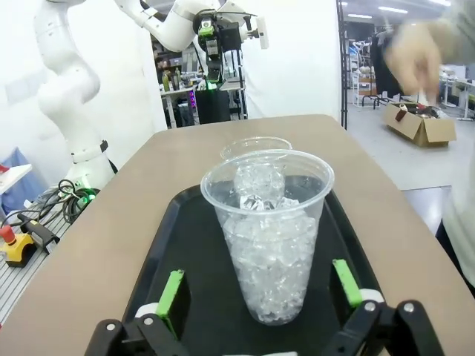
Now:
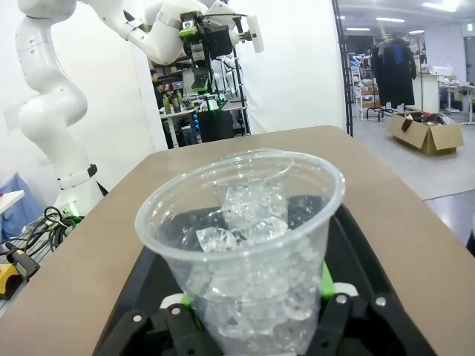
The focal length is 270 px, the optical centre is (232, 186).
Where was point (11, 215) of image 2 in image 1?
[11, 189]
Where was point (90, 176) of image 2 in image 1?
[102, 151]
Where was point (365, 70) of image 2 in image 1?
[364, 57]
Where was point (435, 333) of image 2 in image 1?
[395, 284]
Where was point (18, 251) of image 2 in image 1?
[31, 222]
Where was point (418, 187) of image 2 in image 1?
[408, 176]
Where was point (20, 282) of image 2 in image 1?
[34, 250]
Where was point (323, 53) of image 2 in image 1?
[323, 41]
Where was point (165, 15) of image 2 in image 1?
[179, 7]
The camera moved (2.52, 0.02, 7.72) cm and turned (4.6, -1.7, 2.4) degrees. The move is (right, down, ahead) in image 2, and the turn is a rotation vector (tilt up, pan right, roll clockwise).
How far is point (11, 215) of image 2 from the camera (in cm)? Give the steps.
Match in image 1: (11, 189)
Lens distortion: too large to triangulate
Depth by eye: about 164.4 cm
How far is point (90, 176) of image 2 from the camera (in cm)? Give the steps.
Match in image 1: (102, 151)
Lens distortion: too large to triangulate
Depth by eye: about 72.1 cm
